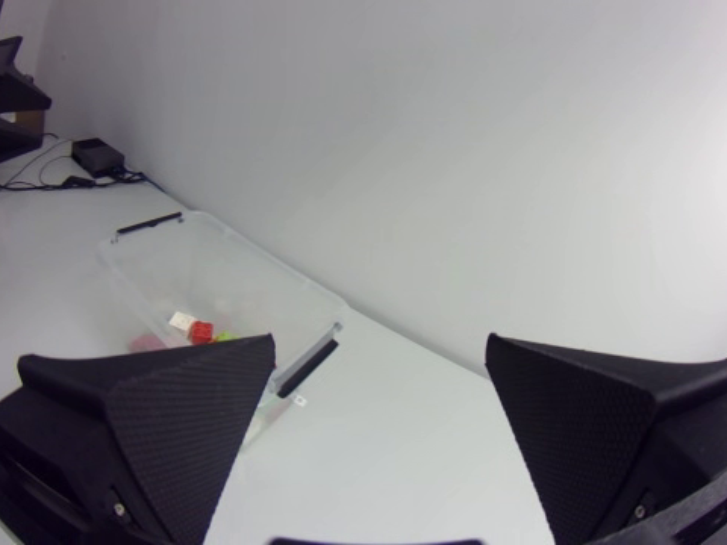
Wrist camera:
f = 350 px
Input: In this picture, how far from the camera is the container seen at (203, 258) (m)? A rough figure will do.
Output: Depth: 0.48 meters.
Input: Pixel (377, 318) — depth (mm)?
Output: 706 millimeters from the camera.
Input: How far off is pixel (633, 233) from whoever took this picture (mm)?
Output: Around 445 millimeters.
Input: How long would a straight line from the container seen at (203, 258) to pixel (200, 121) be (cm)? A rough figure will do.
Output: It's about 45 centimeters.
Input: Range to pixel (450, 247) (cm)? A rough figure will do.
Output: Close to 59 centimeters.
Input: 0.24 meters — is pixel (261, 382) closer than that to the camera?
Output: Yes.
